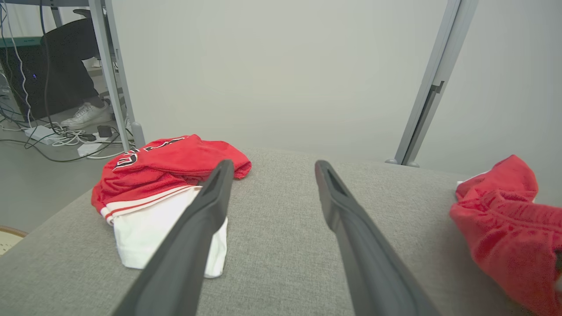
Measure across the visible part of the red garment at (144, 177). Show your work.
Real span ≈ 19.9 cm
Endpoints: (91, 196), (233, 147)
Span in pixels = √((233 - 91)² + (196 - 147)²) = 150 px
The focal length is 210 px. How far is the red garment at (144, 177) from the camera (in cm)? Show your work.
Distance from the camera = focal length · real span / span in pixels = 210 · 19.9 / 150 = 27.9 cm
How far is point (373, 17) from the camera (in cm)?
54.6
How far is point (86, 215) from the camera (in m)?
0.26
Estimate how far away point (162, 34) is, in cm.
65.9
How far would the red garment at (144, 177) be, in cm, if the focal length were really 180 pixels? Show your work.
Distance from the camera = focal length · real span / span in pixels = 180 · 19.9 / 150 = 23.9 cm
